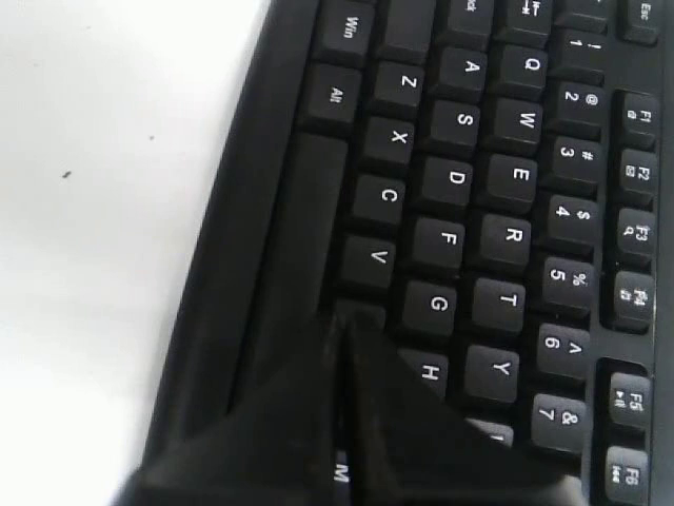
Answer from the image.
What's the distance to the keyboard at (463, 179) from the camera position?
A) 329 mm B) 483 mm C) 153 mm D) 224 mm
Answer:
C
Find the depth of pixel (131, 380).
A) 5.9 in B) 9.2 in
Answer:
A
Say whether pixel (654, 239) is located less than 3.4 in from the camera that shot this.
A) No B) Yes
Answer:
A
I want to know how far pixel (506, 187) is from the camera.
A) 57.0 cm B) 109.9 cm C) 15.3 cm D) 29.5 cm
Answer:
C
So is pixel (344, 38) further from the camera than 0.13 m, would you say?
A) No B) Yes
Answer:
B
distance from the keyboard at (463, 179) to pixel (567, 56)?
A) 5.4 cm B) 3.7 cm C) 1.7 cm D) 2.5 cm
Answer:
A
